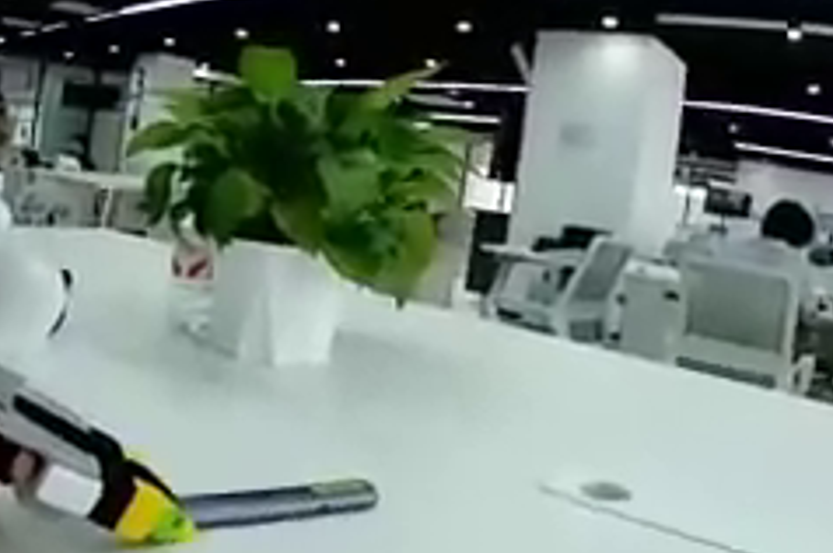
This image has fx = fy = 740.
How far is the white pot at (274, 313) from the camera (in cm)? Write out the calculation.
Real size ≈ 13.5 cm
Edge pixels: (214, 297), (339, 313)
Apparent size = √((339 - 214)² + (313 - 297)²) = 126 px
Depth = focal length · real size / apparent size = 740 · 13.5 / 126 = 79.3 cm
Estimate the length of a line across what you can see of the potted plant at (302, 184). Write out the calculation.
Real size ≈ 26.8 cm
Edge pixels: (226, 82), (383, 292)
Apparent size = √((383 - 226)² + (292 - 82)²) = 262 px
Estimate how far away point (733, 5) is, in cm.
462.5
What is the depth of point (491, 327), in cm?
120.5
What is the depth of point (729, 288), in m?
2.487
